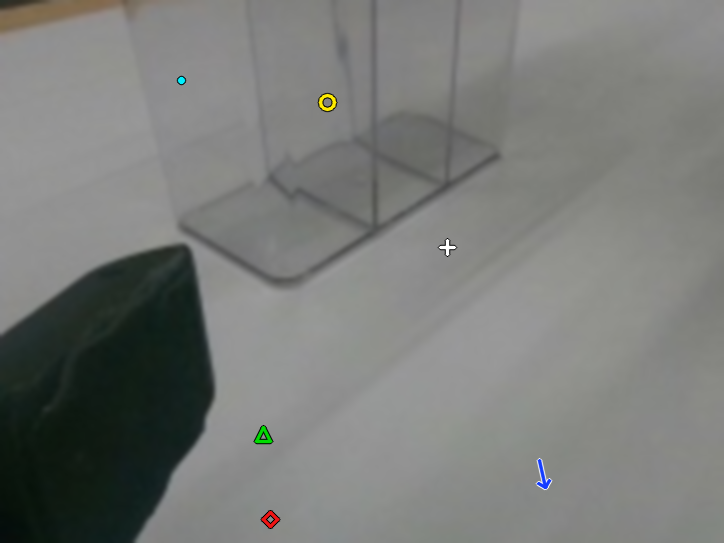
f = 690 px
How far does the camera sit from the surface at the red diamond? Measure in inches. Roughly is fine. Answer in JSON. {"answer_in": 6}
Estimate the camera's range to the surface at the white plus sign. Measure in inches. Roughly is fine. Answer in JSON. {"answer_in": 10}
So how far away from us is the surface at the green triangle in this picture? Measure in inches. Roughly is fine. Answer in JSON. {"answer_in": 7}
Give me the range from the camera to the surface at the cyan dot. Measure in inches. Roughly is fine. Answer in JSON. {"answer_in": 8}
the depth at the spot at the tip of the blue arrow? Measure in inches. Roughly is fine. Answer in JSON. {"answer_in": 6}
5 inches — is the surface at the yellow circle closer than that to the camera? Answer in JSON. {"answer": false}
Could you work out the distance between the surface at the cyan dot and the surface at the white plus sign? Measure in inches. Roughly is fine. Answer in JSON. {"answer_in": 4}
